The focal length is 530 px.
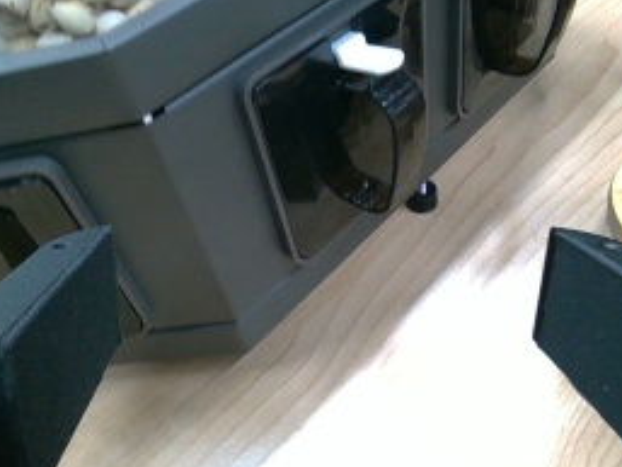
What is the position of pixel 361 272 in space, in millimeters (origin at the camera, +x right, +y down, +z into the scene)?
(22, 17, 234)

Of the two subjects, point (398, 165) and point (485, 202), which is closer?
point (398, 165)

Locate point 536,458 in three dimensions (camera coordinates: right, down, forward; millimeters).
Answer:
(71, 72, 172)

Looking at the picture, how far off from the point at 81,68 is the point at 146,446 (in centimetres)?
13.5

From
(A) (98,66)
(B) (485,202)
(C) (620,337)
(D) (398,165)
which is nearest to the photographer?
(C) (620,337)

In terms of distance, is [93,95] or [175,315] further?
[175,315]

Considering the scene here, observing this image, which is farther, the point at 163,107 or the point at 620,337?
the point at 163,107

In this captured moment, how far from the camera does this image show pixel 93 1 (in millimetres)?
147

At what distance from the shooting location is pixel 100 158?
140mm

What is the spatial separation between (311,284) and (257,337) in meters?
0.032

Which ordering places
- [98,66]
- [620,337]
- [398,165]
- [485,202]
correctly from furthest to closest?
1. [485,202]
2. [398,165]
3. [98,66]
4. [620,337]

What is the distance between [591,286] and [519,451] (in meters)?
0.111

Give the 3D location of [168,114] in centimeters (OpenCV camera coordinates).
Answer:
(-3.8, -3.2, 13.8)

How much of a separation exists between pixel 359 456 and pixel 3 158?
144 mm

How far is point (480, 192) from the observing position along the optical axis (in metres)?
0.258

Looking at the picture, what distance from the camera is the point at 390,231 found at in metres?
0.249

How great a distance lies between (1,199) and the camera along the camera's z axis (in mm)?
143

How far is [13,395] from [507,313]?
7.32 inches

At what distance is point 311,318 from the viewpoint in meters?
0.220

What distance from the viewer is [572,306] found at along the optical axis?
9.0 cm

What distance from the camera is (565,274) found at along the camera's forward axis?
0.298ft

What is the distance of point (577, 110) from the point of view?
11.44 inches
